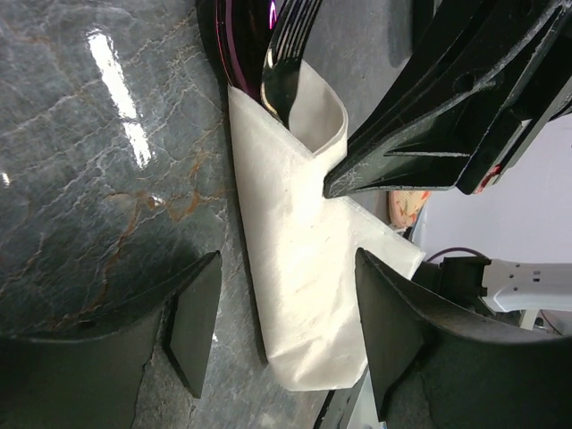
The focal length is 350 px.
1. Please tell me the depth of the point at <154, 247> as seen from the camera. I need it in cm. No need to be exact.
I'd say 13 cm.
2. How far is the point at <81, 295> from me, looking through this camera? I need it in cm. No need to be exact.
It's about 11 cm away.
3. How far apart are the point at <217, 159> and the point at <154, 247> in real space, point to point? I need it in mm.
About 46 mm, straight-line.
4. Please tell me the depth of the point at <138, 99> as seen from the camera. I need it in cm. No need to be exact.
Estimated at 11 cm.
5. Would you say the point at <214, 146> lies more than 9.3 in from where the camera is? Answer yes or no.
No.
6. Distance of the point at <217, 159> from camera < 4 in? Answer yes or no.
No.
